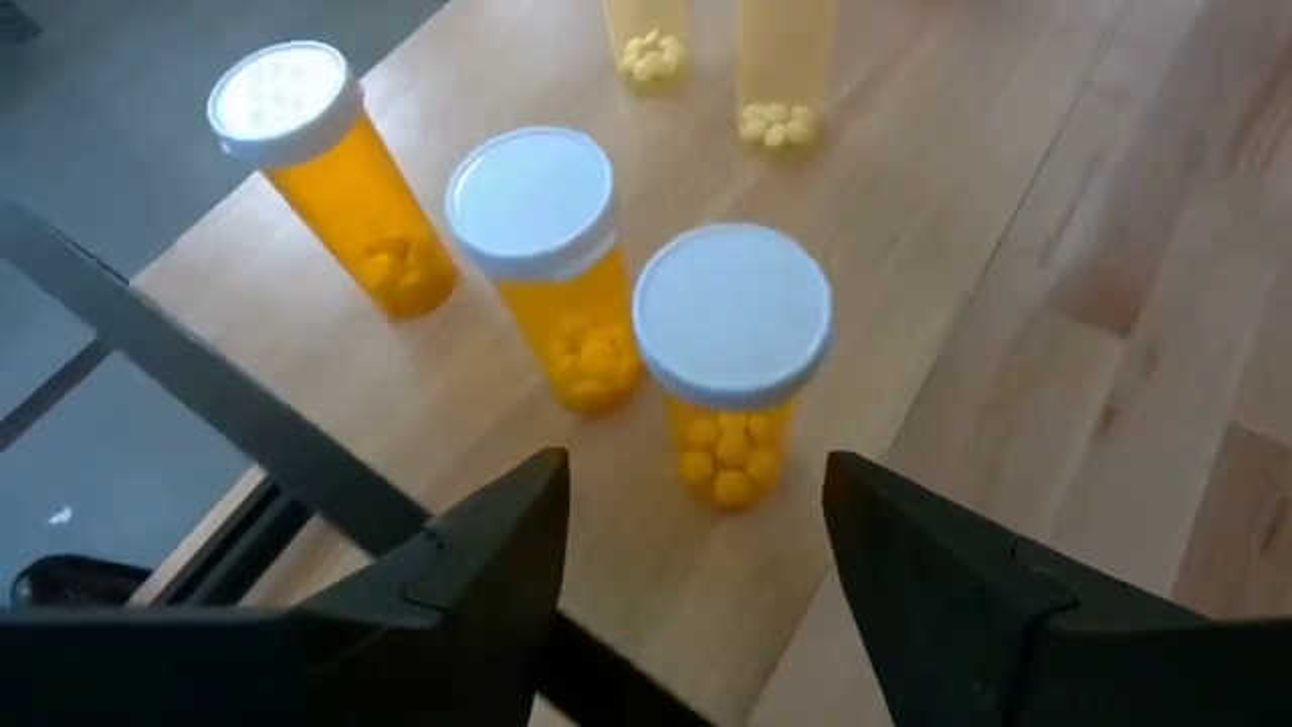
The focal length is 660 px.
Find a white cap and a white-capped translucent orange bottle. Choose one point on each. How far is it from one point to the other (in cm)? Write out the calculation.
White cap: at (531, 213), depth ~ 9.7 cm
White-capped translucent orange bottle: at (792, 79), depth ~ 15.7 cm
Difference in the image plane ~ 6.9 cm
Depth difference = 15.7 - 9.7 = 6.0 cm
Total distance = sqrt(difference in the image plane**2 + depth difference**2) = sqrt(6.9**2 + 6.0**2) = 9.1 cm
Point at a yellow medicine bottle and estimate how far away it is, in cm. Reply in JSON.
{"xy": [289, 120], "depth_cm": 11.4}
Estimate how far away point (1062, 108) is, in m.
0.174
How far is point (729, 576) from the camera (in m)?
0.128
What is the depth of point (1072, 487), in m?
0.267
